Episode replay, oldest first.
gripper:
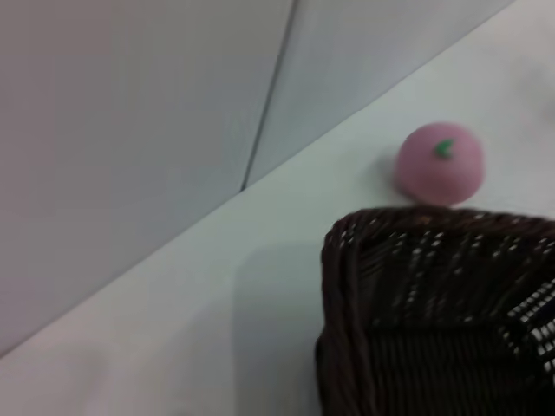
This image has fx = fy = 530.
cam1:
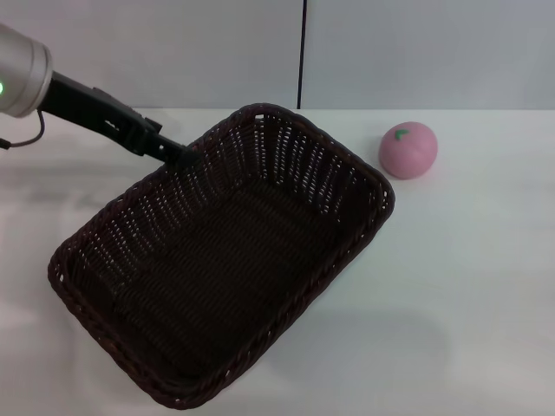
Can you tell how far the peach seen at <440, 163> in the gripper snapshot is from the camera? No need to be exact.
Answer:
40cm
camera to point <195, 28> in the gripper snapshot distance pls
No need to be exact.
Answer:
23cm
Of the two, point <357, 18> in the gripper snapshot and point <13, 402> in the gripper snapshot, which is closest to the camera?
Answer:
point <13, 402> in the gripper snapshot
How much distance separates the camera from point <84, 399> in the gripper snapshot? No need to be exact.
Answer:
30cm
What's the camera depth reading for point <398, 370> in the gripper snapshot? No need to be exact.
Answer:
35cm
